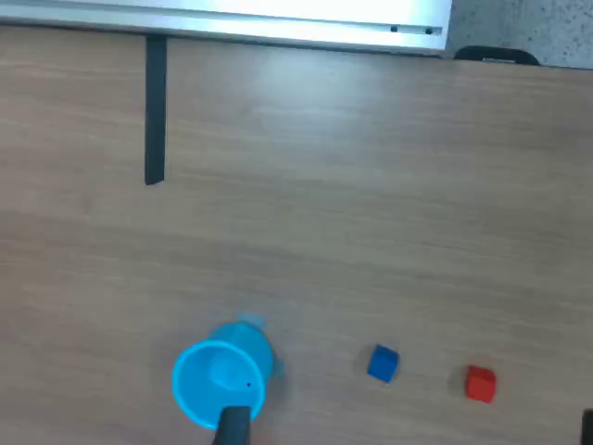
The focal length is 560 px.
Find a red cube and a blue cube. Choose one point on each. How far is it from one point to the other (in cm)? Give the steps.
Red cube: at (480, 380), depth ≈ 57.8 cm
Blue cube: at (384, 363), depth ≈ 59.1 cm
Difference in the image plane ≈ 9.6 cm
Depth difference = 59.1 - 57.8 = 1.3 cm
Straight-line distance = sqrt(difference in the image plane^2 + depth difference^2) = sqrt(9.6^2 + 1.3^2) = 9.7 cm
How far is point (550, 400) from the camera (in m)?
0.59
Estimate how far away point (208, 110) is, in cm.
60.1
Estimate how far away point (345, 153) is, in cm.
58.1
